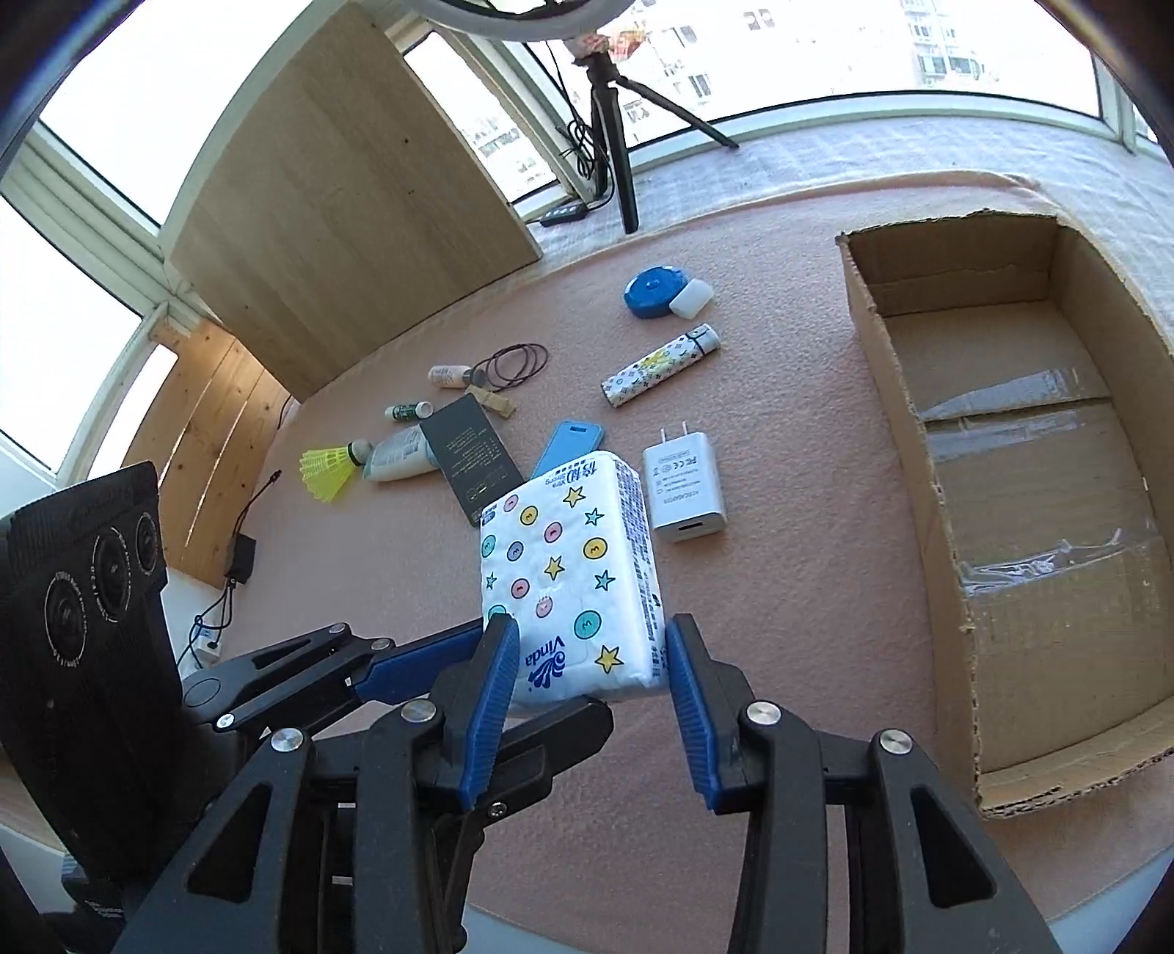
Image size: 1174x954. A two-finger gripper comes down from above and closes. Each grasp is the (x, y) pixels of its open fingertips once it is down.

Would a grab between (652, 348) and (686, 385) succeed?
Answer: Yes

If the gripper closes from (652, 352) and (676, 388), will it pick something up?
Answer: Yes

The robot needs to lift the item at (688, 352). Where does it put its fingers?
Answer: [[653, 348], [679, 390]]

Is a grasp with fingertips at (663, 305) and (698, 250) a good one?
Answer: No

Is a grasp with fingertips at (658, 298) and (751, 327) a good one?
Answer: No

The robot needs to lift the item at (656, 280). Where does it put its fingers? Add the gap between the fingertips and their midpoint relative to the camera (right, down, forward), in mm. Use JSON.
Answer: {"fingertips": [[652, 327], [688, 268]], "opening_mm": 68, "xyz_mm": [61, -158, 305]}

